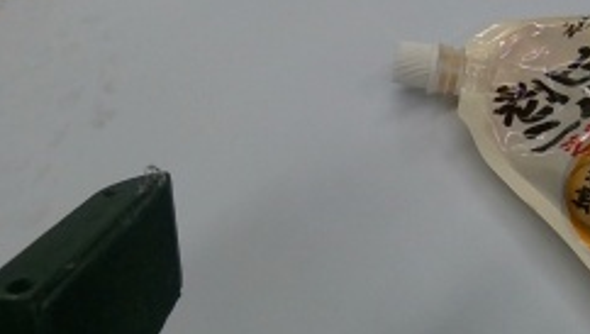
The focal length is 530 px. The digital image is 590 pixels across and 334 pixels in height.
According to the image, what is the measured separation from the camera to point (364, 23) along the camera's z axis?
0.834 ft

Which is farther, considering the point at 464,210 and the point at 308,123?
the point at 308,123

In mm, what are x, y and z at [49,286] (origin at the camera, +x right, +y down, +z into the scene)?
(-28, 14, 65)

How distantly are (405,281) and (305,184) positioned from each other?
5.7 centimetres

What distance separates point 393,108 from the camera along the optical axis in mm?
215

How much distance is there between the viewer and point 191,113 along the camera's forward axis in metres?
0.249

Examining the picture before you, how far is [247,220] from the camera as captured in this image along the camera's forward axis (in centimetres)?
20.2

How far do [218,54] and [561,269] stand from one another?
0.188 metres

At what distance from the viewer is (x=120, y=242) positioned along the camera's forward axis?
7.8 centimetres

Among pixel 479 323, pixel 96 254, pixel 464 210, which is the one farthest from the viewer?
pixel 464 210

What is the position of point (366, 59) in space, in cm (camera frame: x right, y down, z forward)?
(3.3, -4.9, 23.8)

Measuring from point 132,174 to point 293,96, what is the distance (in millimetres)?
76

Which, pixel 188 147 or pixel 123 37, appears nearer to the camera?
pixel 188 147

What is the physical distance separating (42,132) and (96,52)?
0.189ft

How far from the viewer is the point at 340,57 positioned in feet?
0.801

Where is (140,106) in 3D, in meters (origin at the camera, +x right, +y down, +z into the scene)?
(-0.072, -0.029, 0.262)

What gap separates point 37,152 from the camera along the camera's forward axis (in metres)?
0.261

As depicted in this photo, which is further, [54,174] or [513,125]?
[54,174]

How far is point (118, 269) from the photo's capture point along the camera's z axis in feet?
0.254

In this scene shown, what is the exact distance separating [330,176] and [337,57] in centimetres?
6.9

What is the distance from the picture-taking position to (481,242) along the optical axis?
0.168 metres

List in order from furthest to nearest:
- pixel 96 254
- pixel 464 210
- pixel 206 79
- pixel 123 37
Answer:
pixel 123 37, pixel 206 79, pixel 464 210, pixel 96 254

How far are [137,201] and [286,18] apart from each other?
206 mm
